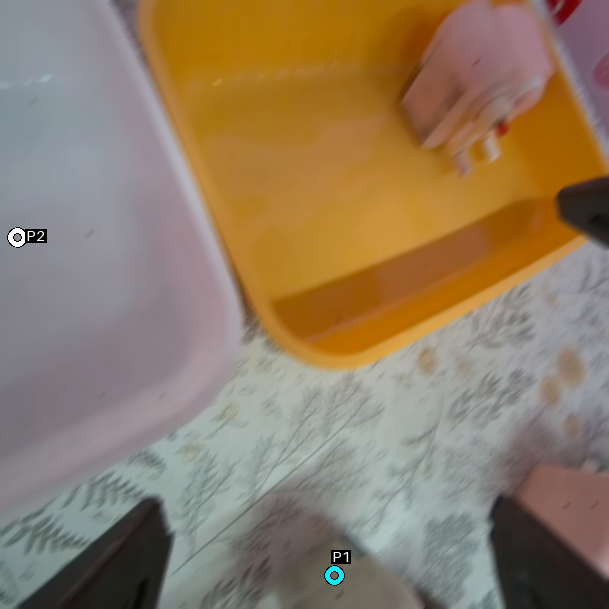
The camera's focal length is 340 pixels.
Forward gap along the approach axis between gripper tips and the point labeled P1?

1.9 inches

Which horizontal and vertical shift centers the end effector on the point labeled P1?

left by 0.0 inches, down by 4.9 inches

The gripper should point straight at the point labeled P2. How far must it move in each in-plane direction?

left by 7.5 inches, up by 1.3 inches

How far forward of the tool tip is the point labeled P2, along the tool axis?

5.5 inches

